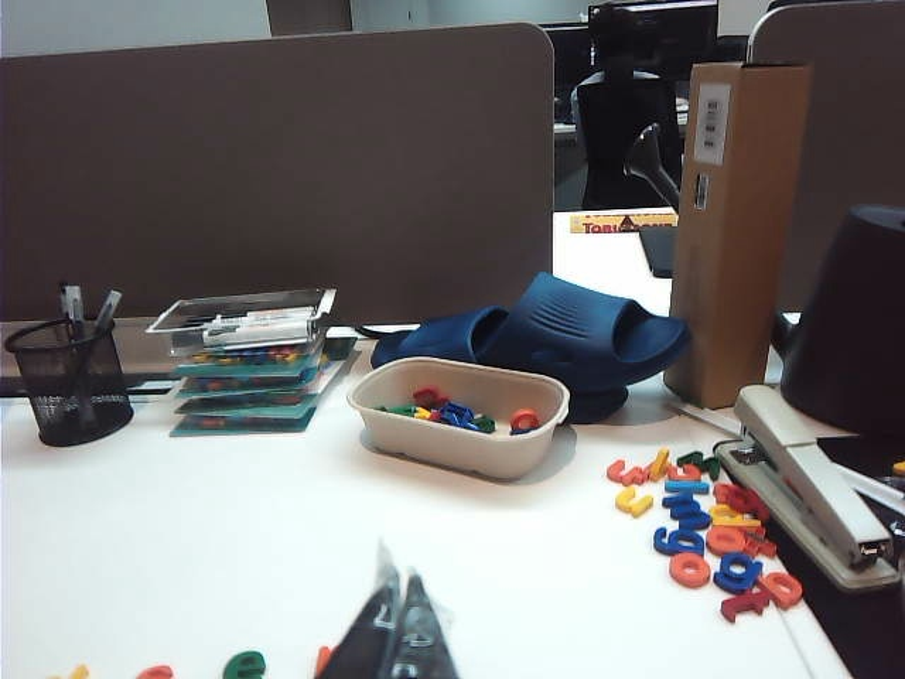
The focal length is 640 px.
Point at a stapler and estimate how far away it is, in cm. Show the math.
Pixel: (778, 459)
Edges: (780, 522), (837, 469)
Apparent span = √((837 − 780)² + (522 − 469)²) = 78 px
Physical span ≈ 5.1 cm
Depth = focal length × physical span ÷ apparent span = 640 × 5.1 ÷ 78 = 41.8 cm
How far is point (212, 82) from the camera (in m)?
0.684
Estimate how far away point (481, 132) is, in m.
0.694
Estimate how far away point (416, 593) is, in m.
0.390
